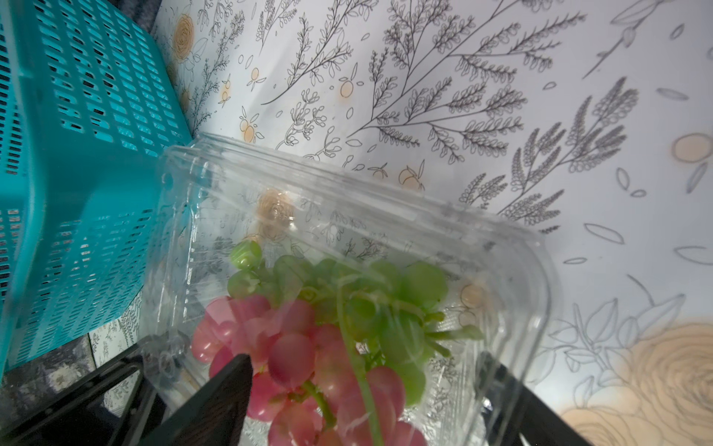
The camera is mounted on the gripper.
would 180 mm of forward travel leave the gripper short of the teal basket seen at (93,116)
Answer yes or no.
No.
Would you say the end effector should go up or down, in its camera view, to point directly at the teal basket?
up
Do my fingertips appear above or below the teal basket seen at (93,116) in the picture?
Below.
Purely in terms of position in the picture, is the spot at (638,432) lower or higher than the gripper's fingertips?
Lower.
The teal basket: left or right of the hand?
left
